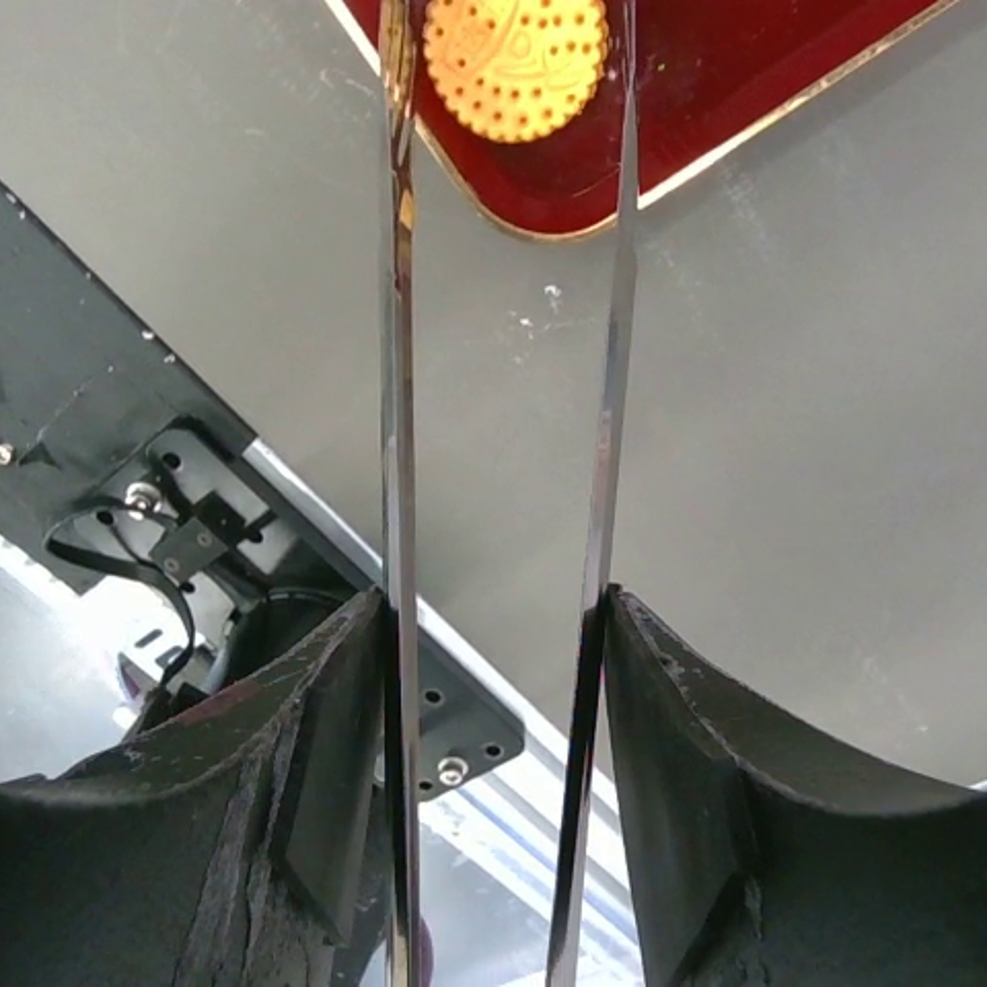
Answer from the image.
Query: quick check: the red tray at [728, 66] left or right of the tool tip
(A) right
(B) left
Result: A
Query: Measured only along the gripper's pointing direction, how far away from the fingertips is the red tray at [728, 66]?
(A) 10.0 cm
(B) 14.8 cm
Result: B
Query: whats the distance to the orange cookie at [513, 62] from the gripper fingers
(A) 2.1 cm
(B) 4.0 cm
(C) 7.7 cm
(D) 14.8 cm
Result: D
